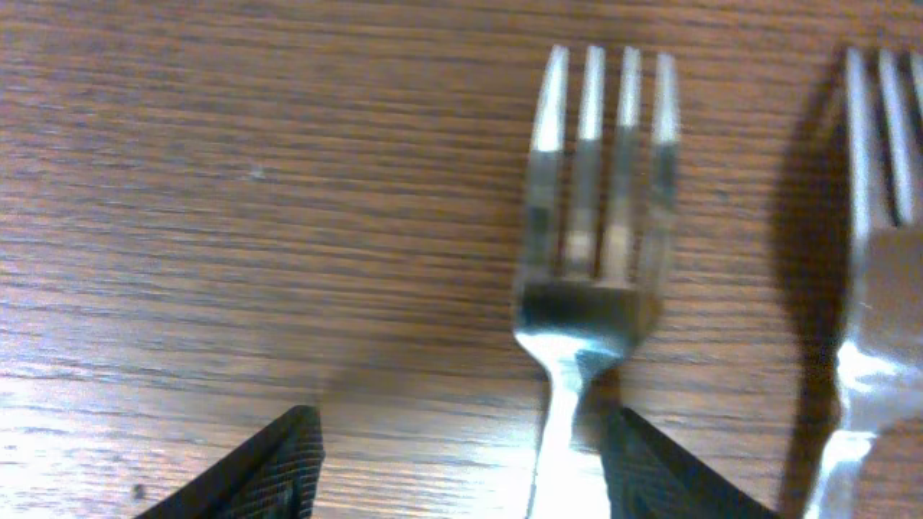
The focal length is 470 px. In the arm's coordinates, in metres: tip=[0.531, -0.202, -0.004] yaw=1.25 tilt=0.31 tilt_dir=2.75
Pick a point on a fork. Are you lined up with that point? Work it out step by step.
Fork: at (880, 352)
Where the gripper would land: (456, 423)
Gap right in the picture ≈ 0.071 m
Gap up in the picture ≈ 0.021 m
Picture right, in the arm's axes = (cos(yaw), sin(yaw)) = (cos(1.25), sin(1.25)) = (0.315, 0.949)
Picture up, in the arm's axes = (-sin(yaw), cos(yaw)) = (-0.949, 0.315)
Move = gap right × picture right + gap up × picture up = 0.071 × (0.315, 0.949) + 0.021 × (-0.949, 0.315) = (0.002, 0.074) m
New position = tip + move = (0.531, -0.202) + (0.002, 0.074) = (0.533, -0.128) m
Length of the move = √(0.002² + 0.074²) = 0.074 m
Lined up (within 0.02 m)? 0.074 ≥ 0.02, so no
